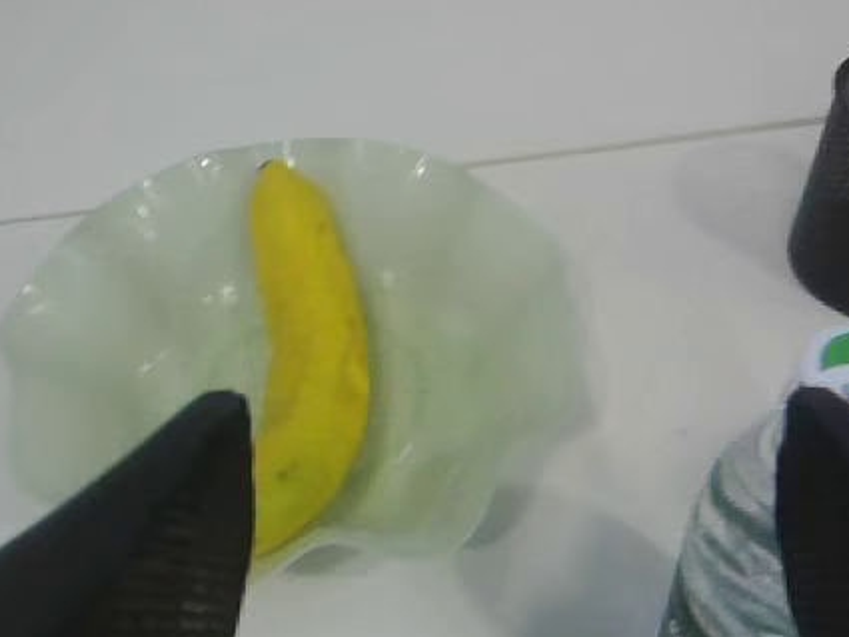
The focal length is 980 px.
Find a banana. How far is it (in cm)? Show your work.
Pixel: (310, 432)
Edges: (272, 359), (366, 358)
Span in pixels = sqrt((366 - 272)**2 + (359 - 358)**2) = 94 px
Actual span ~ 3.6 cm
Distance from the camera = focal length * actual span / span in pixels = 980 * 3.6 / 94 = 37.5 cm
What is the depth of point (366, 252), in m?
0.445
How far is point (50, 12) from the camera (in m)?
0.624
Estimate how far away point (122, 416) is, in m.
0.376
